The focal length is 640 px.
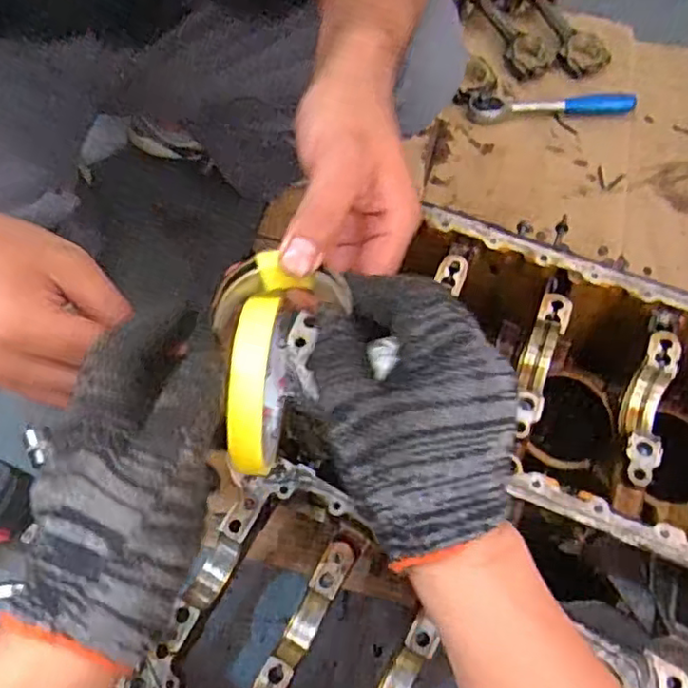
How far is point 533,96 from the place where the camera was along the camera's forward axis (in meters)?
0.978

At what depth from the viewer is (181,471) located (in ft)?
0.805

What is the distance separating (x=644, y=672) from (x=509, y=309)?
32.4 centimetres

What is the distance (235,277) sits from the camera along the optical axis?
301 millimetres

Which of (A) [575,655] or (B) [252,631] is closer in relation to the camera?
(A) [575,655]

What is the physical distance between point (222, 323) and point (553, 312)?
1.136ft

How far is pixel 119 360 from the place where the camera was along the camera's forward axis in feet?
0.937

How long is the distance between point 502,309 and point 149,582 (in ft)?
1.466

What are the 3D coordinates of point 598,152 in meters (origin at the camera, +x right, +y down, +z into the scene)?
(0.365, -0.275, 0.919)

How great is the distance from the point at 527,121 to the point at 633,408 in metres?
0.554

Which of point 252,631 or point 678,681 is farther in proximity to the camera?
point 252,631

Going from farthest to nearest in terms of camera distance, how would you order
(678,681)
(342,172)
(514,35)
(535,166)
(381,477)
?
(514,35)
(535,166)
(678,681)
(342,172)
(381,477)

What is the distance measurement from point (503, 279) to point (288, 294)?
0.325 meters

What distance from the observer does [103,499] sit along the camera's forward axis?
0.788ft

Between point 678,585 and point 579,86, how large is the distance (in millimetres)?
762

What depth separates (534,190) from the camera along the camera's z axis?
2.893ft

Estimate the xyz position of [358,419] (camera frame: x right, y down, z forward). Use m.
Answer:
(0.006, 0.032, 0.275)

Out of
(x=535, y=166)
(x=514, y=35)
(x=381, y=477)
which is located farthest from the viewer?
(x=514, y=35)

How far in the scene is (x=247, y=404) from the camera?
0.938 feet

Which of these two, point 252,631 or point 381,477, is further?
point 252,631

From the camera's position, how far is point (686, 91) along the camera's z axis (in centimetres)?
97.6

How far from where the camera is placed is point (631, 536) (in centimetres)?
46.1

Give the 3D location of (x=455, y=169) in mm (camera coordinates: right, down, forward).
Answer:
(157, -245, 901)
